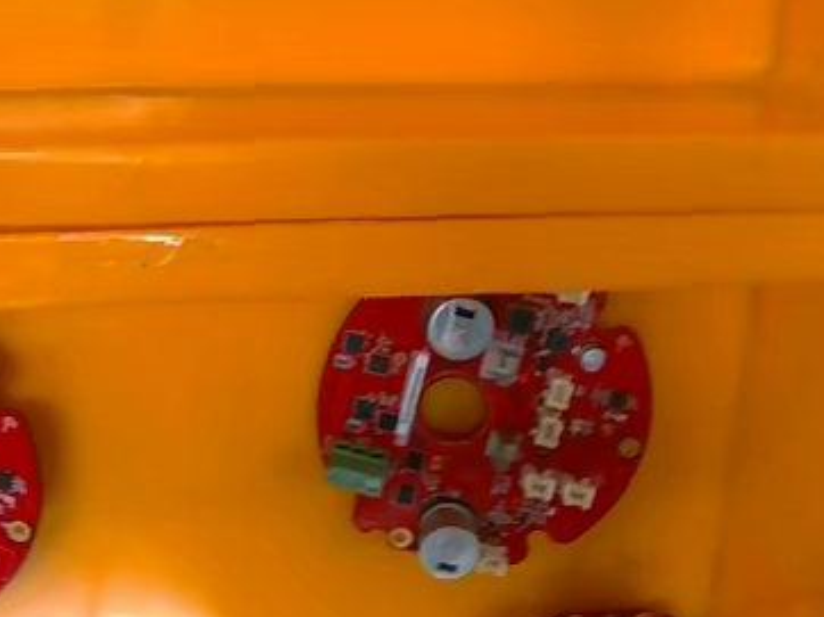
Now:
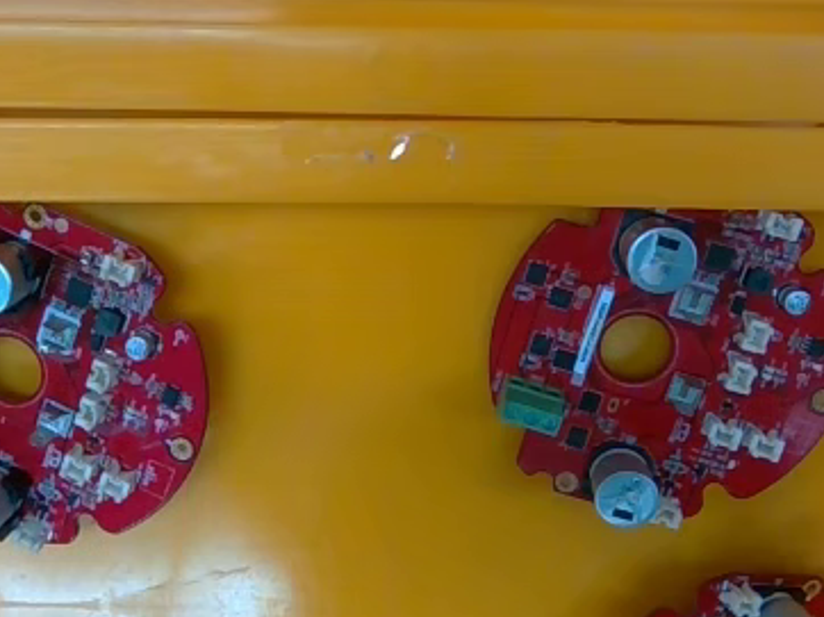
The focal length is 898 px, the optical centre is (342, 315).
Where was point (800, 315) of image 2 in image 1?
[597, 371]
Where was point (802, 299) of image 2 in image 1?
[597, 356]
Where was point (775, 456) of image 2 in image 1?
[586, 503]
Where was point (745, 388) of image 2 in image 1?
[553, 441]
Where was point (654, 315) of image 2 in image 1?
[466, 377]
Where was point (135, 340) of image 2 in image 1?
out of view
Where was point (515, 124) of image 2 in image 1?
[278, 227]
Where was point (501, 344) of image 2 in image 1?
[327, 411]
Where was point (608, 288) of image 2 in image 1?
[423, 353]
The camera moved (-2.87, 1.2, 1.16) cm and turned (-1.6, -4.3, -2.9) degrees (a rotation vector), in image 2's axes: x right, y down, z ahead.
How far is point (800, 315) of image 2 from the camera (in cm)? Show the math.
Match in image 1: (597, 371)
Lens distortion: small
Corrected for the turn = (597, 371) rotated by (1.6, 4.3, 2.9) degrees = (668, 362)
Shift in x = 668 - 800 = -132 px
Pixels from centre = 668 - 342 = 326 px
Depth = (focal length × move right - pixels from centre × move ahead) / shift = (898 × (-2.87) - 326 × 1.16) / (-132) = (-2577.26 - 378.16) / (-132) = -2955.42 / (-132) = 22.4 cm
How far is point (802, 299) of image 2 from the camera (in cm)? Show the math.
Match in image 1: (597, 356)
Lens distortion: small
Corrected for the turn = (597, 356) rotated by (1.6, 4.3, 2.9) degrees = (669, 346)
Shift in x = 669 - 802 = -133 px
Pixels from centre = 669 - 342 = 327 px
Depth = (focal length × move right - pixels from centre × move ahead) / shift = (898 × (-2.87) - 327 × 1.16) / (-133) = (-2577.26 - 379.32) / (-133) = -2956.58 / (-133) = 22.2 cm
